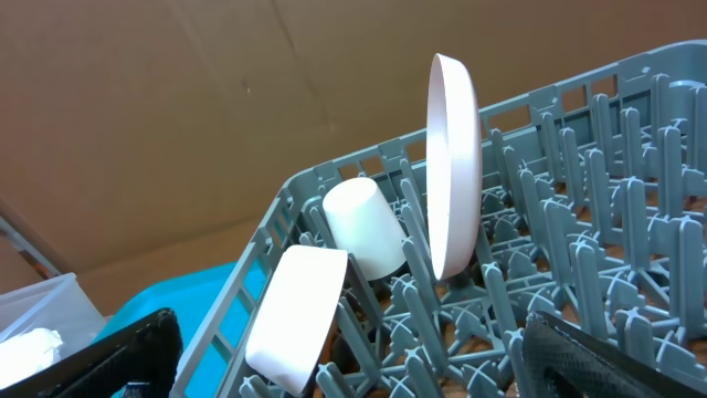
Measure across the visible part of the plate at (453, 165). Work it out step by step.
True span ≈ 14.8 cm
Edge pixels: (454, 59), (454, 275)
Apparent span = 275 - 59 = 216 px
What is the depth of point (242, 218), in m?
0.724
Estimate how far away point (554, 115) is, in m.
0.414
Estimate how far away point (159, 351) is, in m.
0.085
